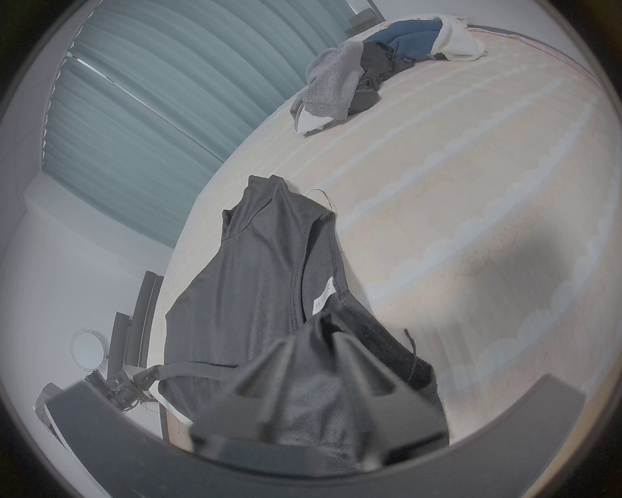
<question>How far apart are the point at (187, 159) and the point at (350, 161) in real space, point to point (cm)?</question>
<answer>approx. 182.5 centimetres</answer>
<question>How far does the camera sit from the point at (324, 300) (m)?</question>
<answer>approx. 0.133 metres</answer>
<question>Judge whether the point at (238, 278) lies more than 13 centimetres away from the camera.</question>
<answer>yes</answer>
